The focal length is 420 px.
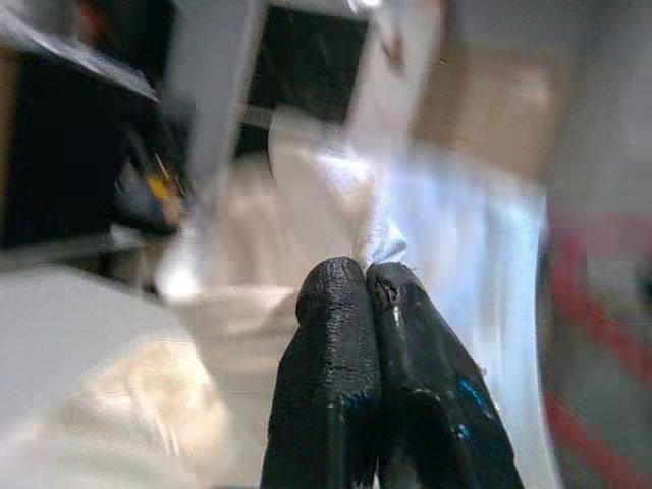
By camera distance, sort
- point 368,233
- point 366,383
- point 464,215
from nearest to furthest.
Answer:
point 366,383 < point 368,233 < point 464,215

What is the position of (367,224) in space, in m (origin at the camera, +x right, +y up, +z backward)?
(0.010, 0.005, -0.111)

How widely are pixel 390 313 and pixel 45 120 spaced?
35.19 inches

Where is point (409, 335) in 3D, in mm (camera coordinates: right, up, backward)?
(13, -15, -67)

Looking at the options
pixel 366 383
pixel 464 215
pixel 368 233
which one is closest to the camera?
pixel 366 383

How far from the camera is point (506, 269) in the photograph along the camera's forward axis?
0.435ft

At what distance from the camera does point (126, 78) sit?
0.861m

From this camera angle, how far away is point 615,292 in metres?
0.819

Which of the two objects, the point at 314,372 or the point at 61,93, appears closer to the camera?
the point at 314,372

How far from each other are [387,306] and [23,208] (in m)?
0.886

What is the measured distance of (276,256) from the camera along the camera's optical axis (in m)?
0.138

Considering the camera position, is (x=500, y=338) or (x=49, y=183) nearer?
(x=500, y=338)

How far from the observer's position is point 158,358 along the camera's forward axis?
42.6 cm

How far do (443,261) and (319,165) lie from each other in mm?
52

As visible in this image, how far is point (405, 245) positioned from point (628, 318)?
85.9 centimetres

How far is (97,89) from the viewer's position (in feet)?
2.689

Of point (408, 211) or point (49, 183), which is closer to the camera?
point (408, 211)

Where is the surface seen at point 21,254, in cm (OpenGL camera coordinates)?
(-56.0, -1.8, -74.3)

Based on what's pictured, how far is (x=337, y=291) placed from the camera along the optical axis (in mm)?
75

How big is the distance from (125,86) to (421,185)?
94.1 centimetres

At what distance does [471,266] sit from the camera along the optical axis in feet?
0.430

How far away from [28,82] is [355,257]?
870 mm

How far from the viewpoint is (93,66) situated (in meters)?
0.796
